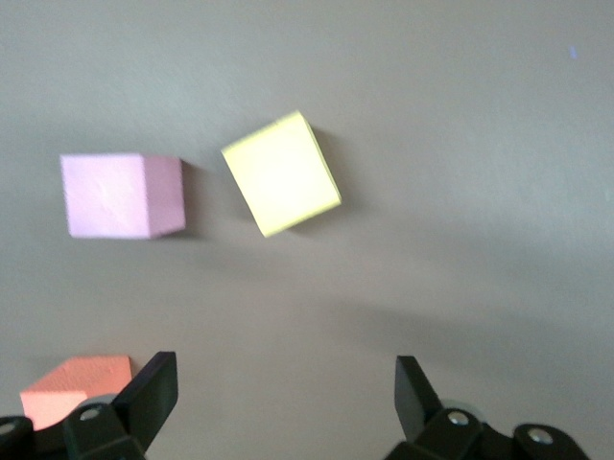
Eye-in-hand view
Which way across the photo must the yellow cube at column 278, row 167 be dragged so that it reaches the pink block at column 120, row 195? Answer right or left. Left.
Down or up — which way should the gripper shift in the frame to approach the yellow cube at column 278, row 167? Up.
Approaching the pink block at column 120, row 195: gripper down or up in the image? Up.
